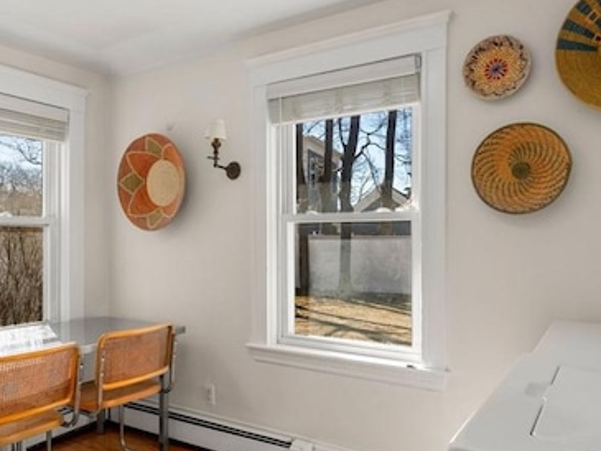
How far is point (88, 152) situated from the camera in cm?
320

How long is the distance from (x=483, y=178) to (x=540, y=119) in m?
0.31

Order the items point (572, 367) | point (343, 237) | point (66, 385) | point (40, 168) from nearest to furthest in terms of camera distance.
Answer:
point (572, 367) < point (66, 385) < point (343, 237) < point (40, 168)

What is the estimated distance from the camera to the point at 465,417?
211cm

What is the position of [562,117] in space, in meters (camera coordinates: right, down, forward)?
(1.01, -0.42, 1.92)

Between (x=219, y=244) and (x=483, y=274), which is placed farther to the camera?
(x=219, y=244)

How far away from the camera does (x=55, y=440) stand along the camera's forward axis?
2.87 meters

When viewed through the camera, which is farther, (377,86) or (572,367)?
(377,86)

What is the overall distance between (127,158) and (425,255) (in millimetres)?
1968

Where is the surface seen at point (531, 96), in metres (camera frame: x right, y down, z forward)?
(0.92, -0.52, 1.98)

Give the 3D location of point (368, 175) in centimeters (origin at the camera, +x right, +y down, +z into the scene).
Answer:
(34, -25, 245)

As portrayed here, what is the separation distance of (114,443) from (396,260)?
2.01 m

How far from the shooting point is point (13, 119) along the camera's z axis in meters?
2.79

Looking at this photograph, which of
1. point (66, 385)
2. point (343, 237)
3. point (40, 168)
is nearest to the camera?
point (66, 385)

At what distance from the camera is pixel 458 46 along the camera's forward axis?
214 centimetres

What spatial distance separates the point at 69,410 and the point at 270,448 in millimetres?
1016

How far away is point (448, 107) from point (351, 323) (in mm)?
1142

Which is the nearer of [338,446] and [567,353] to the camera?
[567,353]

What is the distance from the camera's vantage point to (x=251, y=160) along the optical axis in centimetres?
270

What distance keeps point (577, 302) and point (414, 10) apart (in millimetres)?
1422

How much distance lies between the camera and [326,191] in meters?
2.57

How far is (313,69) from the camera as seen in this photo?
2495mm

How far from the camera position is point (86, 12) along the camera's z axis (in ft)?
8.04
